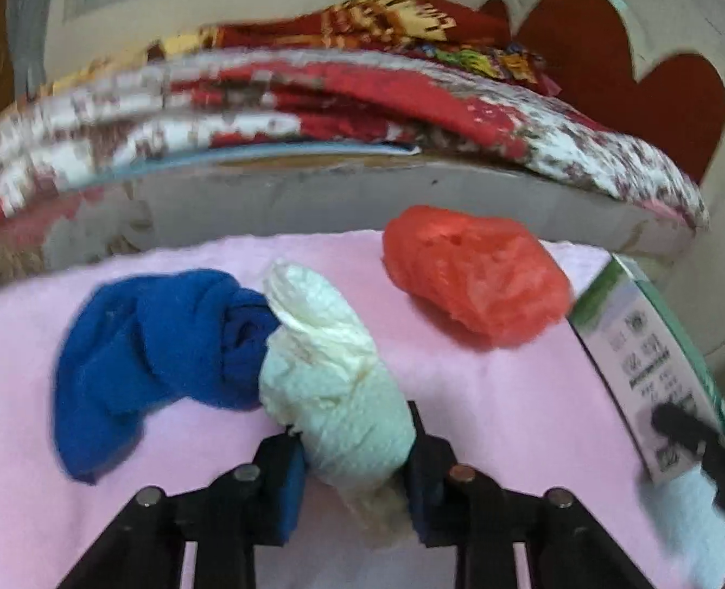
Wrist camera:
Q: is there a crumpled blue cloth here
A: Yes.
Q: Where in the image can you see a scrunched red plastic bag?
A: (473, 278)
